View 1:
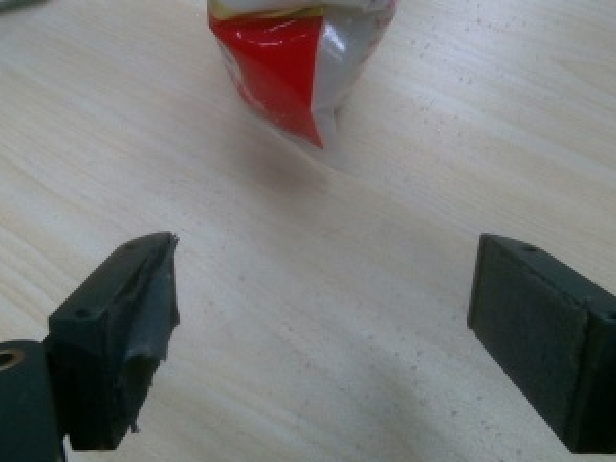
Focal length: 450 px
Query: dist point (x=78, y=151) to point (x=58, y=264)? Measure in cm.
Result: About 4.8 centimetres
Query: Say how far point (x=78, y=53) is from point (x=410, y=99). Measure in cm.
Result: About 14.8 centimetres
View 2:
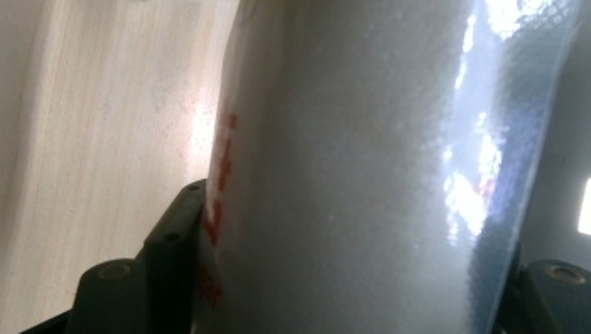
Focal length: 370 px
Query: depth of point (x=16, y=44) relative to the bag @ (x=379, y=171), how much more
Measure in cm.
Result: About 7.6 centimetres
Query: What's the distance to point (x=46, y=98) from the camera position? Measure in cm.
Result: About 14.9 centimetres
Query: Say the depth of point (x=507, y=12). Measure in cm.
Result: About 5.8 centimetres
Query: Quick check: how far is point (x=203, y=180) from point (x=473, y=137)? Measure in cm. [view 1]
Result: About 10.5 centimetres
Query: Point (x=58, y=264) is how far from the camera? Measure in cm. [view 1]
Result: About 14.0 centimetres
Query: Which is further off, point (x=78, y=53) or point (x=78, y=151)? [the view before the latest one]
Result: Point (x=78, y=53)
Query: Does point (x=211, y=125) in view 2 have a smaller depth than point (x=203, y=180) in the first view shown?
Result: Nope
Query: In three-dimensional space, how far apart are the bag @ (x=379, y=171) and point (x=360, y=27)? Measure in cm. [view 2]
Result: About 2.2 centimetres
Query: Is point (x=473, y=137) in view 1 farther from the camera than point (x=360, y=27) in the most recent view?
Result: Yep
